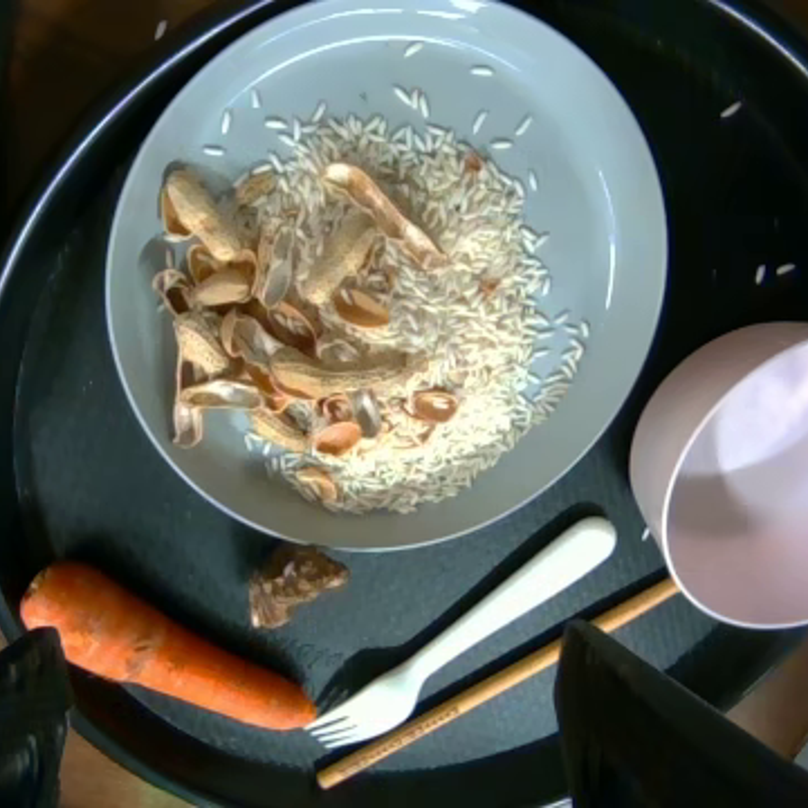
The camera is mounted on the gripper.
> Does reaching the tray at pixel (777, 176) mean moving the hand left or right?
right
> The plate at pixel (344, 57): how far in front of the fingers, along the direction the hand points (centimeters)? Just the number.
17.4
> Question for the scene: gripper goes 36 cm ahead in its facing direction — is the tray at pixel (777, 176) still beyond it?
no
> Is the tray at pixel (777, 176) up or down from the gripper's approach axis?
up
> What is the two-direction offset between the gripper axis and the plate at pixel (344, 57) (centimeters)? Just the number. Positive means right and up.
[0.8, 7.0]
